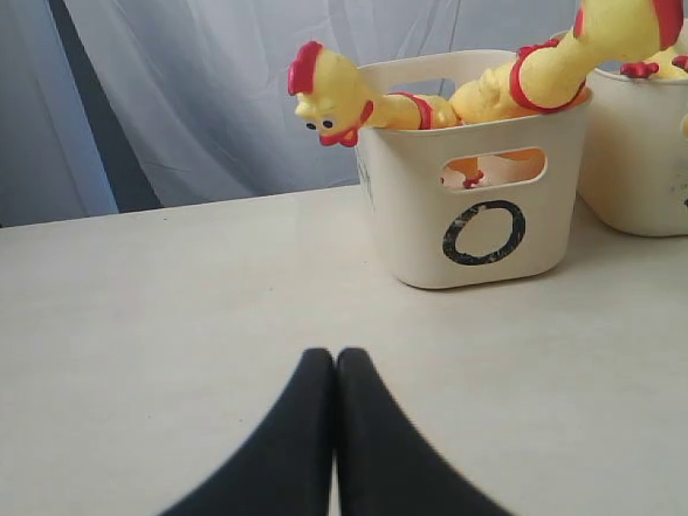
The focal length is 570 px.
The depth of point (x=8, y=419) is 41 centimeters.
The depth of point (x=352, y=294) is 49 centimeters.
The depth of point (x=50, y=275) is 58 centimeters.
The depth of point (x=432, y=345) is 43 centimeters.
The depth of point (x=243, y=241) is 60 centimeters.
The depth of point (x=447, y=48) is 75 centimeters.
